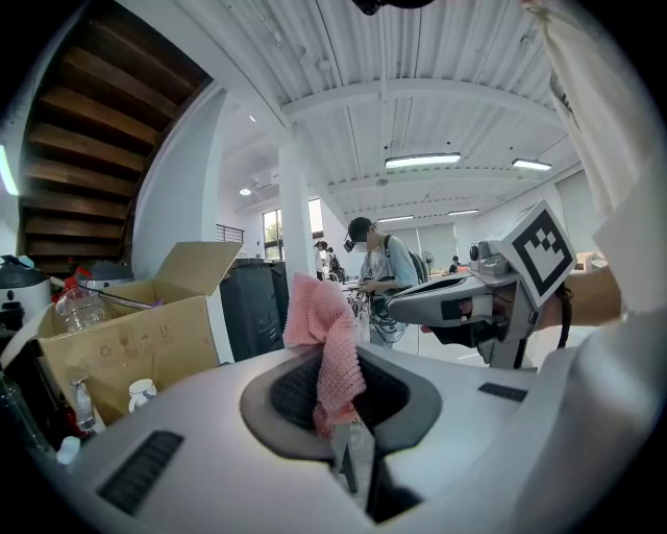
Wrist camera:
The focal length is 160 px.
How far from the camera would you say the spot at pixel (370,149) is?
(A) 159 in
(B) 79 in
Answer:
B
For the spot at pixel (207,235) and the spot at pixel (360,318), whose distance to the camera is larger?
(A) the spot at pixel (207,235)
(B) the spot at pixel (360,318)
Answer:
B
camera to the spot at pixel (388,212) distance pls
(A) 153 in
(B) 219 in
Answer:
A
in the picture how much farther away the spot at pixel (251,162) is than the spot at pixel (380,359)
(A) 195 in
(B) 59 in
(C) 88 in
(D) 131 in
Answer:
C
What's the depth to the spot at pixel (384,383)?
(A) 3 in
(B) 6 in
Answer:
A
